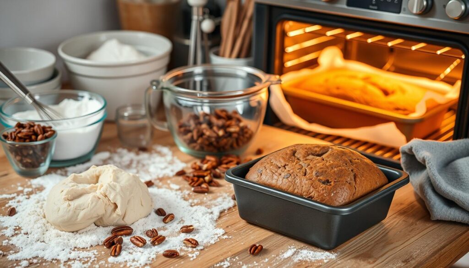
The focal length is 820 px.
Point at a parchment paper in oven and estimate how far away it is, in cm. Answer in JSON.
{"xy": [362, 132], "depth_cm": 146.7}
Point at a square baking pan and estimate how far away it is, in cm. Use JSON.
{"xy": [312, 211], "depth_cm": 115.1}
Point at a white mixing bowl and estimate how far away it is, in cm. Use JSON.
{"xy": [116, 73], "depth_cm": 155.4}
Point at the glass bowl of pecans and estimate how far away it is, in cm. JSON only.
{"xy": [210, 106], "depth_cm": 143.3}
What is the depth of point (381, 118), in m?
1.428
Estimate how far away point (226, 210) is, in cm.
127.8
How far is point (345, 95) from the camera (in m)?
1.481
